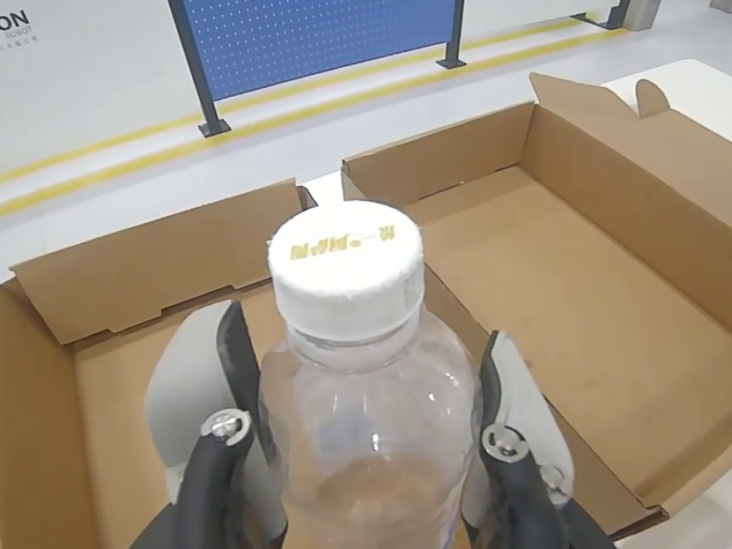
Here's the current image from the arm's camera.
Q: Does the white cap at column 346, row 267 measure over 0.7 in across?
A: yes
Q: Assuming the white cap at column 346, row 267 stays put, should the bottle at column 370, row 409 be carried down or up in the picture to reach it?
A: up
